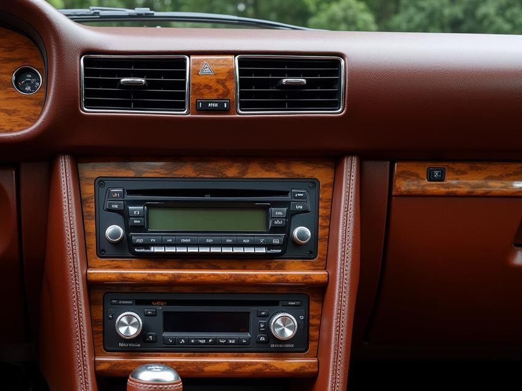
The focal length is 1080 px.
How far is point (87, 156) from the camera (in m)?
0.950
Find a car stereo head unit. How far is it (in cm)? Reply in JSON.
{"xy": [207, 217], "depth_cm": 95.7}
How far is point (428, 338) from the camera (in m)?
1.089
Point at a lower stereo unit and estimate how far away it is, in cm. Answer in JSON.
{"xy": [206, 323], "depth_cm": 96.2}
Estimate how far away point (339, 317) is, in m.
0.944
